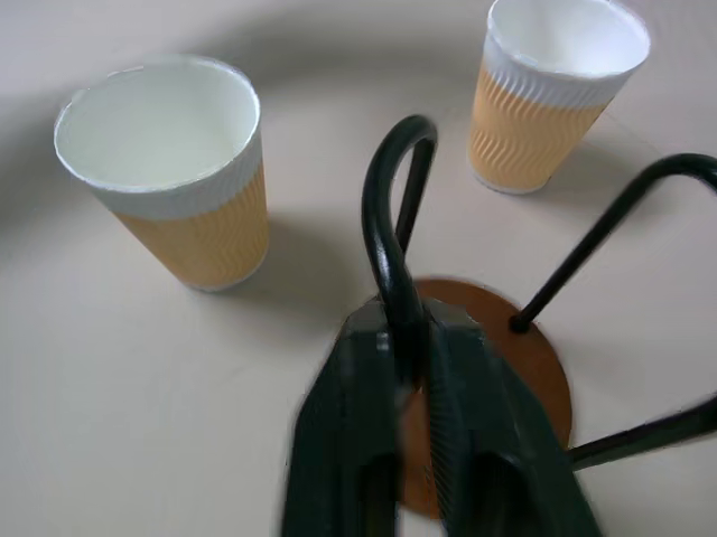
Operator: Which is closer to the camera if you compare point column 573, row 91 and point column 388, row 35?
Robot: point column 573, row 91
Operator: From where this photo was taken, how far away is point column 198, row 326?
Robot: roughly 21.6 centimeters
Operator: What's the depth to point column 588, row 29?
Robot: roughly 22.2 centimeters
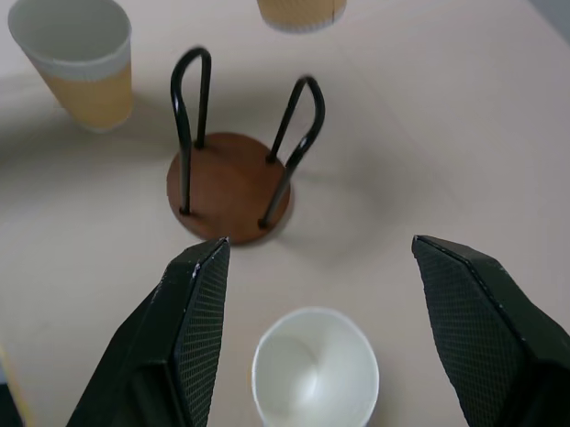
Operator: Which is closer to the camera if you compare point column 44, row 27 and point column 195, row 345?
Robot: point column 195, row 345
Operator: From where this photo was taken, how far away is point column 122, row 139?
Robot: roughly 30.7 centimeters
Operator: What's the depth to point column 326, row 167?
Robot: roughly 34.5 centimeters
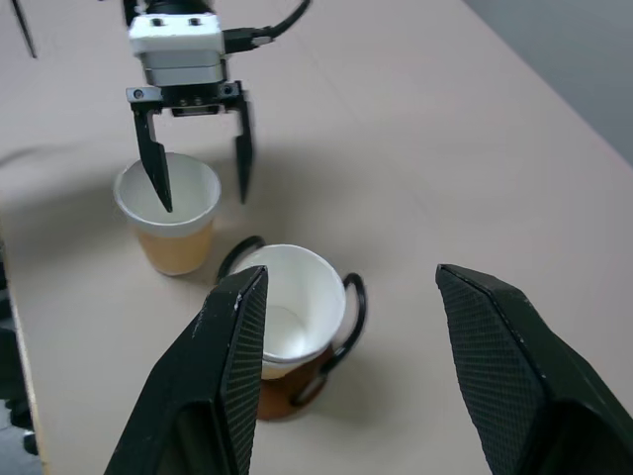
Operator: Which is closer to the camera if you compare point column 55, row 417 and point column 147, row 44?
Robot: point column 147, row 44
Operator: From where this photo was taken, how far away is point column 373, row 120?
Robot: roughly 50.3 centimeters
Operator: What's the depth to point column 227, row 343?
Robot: roughly 6.7 centimeters
